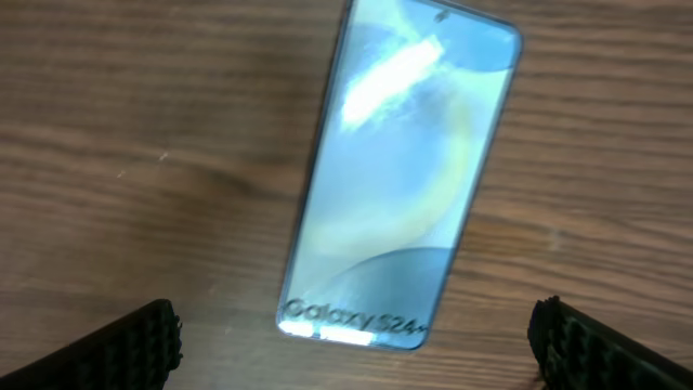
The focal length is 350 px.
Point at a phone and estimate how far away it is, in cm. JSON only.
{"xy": [427, 54], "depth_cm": 14.5}
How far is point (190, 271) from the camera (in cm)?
16.3
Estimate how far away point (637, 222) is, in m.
0.184
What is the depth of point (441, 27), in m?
0.143
